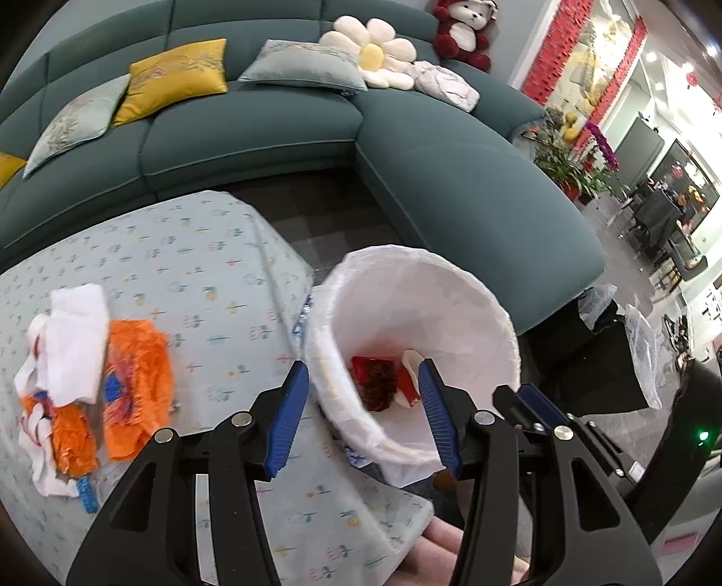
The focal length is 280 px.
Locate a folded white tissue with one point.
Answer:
[77, 329]

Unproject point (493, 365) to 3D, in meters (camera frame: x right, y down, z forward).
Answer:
(0.172, 0.094, 0.325)

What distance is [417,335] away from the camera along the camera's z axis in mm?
455

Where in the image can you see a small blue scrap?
(86, 496)

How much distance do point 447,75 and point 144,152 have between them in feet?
4.54

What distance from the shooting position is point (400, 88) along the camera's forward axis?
3.319 ft

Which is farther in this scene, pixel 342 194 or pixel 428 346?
pixel 342 194

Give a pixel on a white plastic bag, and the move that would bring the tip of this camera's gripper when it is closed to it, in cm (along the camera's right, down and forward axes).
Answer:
(420, 316), offset (9.2, 0.1, 29.9)

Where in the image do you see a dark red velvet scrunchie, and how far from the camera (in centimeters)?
[377, 383], 47.3 centimeters

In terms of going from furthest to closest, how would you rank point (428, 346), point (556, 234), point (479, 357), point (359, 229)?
point (359, 229), point (556, 234), point (428, 346), point (479, 357)

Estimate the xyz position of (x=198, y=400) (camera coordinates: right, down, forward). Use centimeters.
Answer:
(-15.6, 10.2, 21.8)

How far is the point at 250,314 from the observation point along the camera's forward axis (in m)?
0.28

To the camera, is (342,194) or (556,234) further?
(342,194)

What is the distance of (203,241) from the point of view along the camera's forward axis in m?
0.32

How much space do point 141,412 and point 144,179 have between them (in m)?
0.73

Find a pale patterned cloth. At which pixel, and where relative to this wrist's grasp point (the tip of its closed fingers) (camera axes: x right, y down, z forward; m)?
(203, 271), offset (-0.189, -0.061, 0.164)

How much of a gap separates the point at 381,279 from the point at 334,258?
58.5cm

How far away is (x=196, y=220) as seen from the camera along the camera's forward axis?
1.094 feet

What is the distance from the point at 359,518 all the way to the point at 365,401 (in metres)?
0.27

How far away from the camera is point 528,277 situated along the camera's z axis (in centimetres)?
51.0

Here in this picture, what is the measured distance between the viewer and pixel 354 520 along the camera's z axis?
0.19m

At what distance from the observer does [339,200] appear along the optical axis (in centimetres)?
107.7
